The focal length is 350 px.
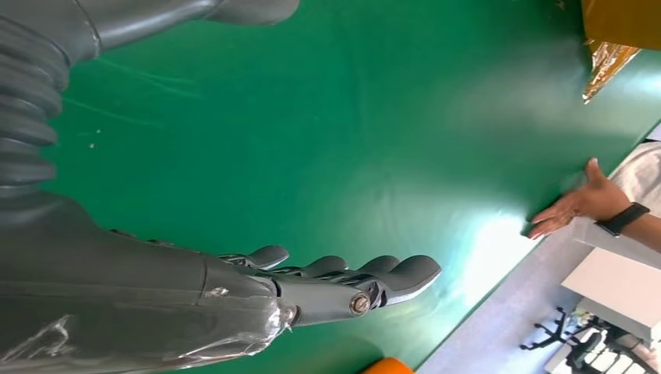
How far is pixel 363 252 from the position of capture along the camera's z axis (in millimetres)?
338

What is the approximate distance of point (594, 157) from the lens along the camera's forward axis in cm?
45.1

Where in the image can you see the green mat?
(351, 132)

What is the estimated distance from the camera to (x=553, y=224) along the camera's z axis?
0.446 m

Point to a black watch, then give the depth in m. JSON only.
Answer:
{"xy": [624, 219], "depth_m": 0.422}

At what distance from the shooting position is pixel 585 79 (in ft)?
1.248

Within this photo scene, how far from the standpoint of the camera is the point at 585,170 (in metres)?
0.452

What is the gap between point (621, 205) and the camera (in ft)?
1.402
